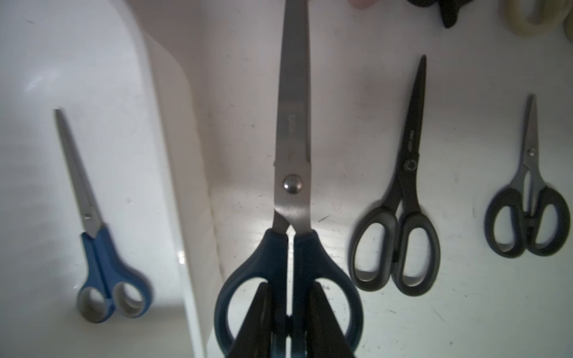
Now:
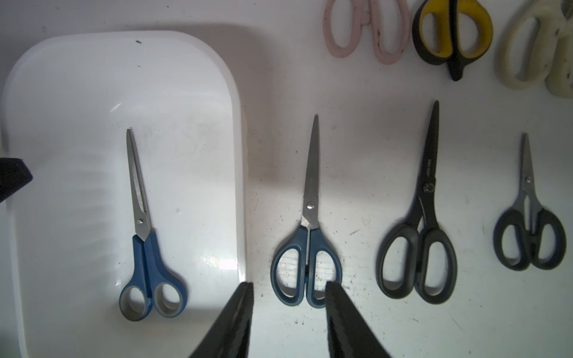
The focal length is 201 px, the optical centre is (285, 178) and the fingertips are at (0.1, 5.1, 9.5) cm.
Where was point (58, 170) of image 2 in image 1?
out of view
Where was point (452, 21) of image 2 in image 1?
out of view
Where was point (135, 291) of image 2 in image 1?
[94, 292]
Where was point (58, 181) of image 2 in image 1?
out of view
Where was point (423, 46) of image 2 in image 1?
out of view
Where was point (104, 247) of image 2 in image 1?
[56, 248]
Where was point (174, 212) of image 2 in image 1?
[125, 203]
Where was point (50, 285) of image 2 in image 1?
out of view
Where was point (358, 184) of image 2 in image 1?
[328, 163]
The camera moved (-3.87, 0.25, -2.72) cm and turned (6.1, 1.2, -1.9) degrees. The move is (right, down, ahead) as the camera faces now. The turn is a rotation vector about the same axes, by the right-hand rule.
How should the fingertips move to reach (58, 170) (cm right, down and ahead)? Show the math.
Match in image 1: out of view, so can't triangulate
Depth by eye: about 17.1 cm
Right of the camera = (x - centre x) * depth / focal length = (58 - 285) * 17.1 / 201 = -19.3 cm
Down from the camera = (y - centre y) * depth / focal length = (170 - 178) * 17.1 / 201 = -0.7 cm
Offset = (right, down, depth) - fingertips = (-19.3, -0.7, 17.1) - (0.1, 5.1, 9.5) = (-19.4, -5.8, 7.6) cm
Between the fingers? no
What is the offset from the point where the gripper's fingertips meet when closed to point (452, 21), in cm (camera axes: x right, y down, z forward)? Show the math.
Match in image 1: out of view, so can't triangulate
Depth by eye: about 16.8 cm
Right of the camera: about 14.0 cm
Down from the camera: about -12.2 cm
Offset = (right, down, depth) - fingertips = (14.0, -12.2, 16.8) - (0.1, 5.1, 9.5) = (13.9, -17.3, 7.3) cm
Between the fingers? no
